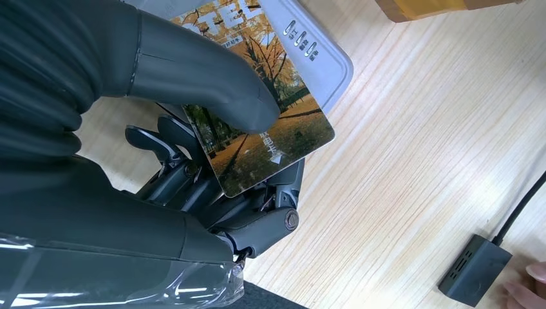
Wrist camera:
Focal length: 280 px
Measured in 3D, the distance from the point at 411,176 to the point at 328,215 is 8.0 cm.
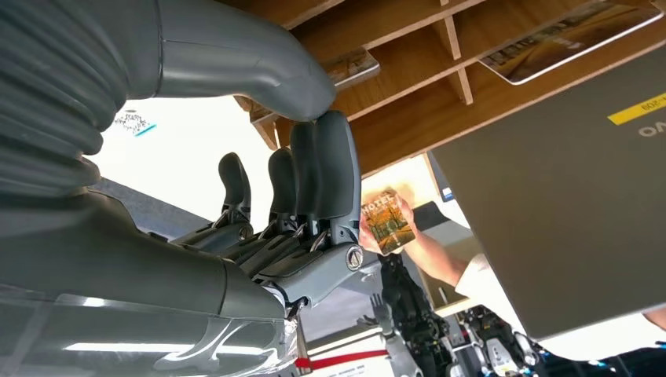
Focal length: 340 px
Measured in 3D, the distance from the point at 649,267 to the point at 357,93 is 22.0 cm.
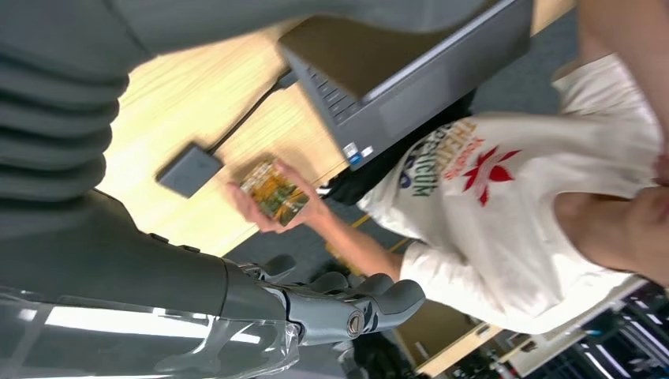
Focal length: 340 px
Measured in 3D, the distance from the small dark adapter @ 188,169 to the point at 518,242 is 53.7 cm.
